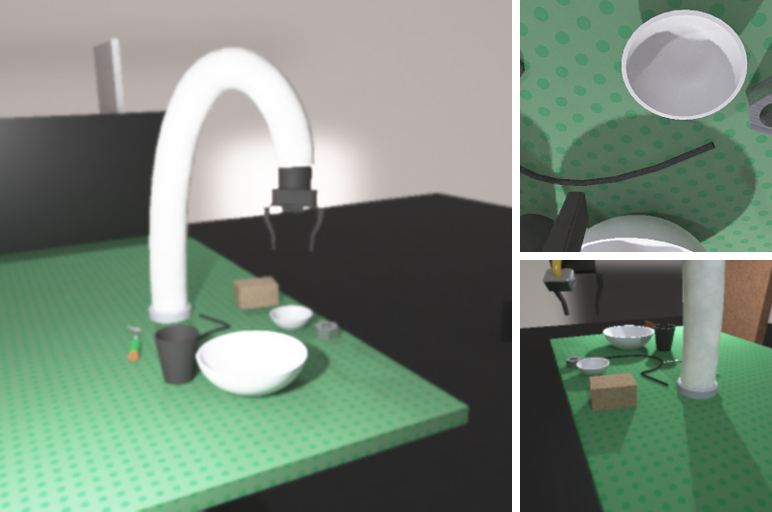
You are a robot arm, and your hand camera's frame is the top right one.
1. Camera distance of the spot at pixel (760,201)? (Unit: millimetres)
I'd say 335 millimetres.
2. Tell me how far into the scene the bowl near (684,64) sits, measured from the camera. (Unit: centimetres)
I'd say 23.3 centimetres.
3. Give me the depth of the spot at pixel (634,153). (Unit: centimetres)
Its depth is about 30.4 centimetres.
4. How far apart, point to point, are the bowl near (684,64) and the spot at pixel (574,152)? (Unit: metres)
Just about 0.141 metres.
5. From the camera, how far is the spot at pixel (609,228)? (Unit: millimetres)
Estimated at 314 millimetres.
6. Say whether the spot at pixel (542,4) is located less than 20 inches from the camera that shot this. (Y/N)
Y
